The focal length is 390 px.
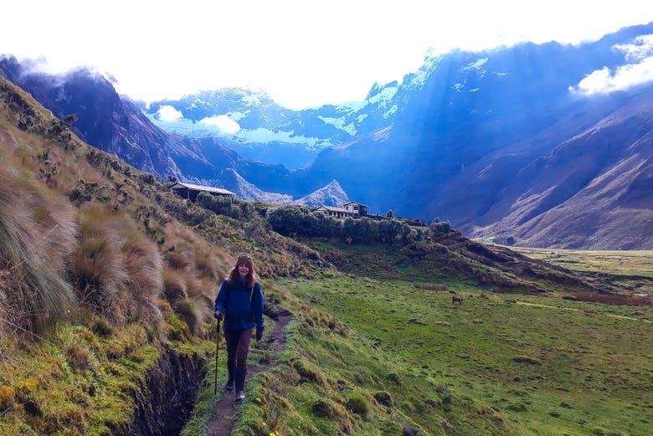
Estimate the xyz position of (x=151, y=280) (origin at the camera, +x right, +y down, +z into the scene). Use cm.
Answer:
(-451, 161, 1002)

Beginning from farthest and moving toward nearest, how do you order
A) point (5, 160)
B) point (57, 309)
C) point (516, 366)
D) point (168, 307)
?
point (516, 366)
point (168, 307)
point (5, 160)
point (57, 309)

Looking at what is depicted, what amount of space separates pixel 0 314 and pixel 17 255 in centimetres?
103

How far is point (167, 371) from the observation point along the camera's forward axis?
27.8 feet

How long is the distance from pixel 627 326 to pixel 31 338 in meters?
57.4

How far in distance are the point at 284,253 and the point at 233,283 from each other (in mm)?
53277

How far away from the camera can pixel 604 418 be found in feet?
68.2

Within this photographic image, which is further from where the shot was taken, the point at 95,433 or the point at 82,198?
the point at 82,198

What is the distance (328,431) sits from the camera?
8719 mm

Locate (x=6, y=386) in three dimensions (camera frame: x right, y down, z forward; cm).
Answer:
(-397, 209, 484)

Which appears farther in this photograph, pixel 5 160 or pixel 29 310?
pixel 5 160

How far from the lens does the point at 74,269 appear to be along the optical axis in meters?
7.76

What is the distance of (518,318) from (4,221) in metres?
50.7

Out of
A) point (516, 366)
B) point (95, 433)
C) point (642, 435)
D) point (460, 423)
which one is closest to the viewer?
point (95, 433)

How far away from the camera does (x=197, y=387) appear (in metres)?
9.20

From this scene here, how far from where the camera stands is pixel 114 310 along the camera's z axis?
26.9 feet

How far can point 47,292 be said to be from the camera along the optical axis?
6.35m

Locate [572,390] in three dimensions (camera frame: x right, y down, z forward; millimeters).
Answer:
(15849, 11124, 25141)

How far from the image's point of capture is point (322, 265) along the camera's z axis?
68.6 m

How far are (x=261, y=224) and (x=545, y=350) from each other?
54922 mm

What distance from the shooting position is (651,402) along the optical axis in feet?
78.4

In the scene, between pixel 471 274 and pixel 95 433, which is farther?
pixel 471 274

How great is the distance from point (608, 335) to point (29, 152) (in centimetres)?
5028
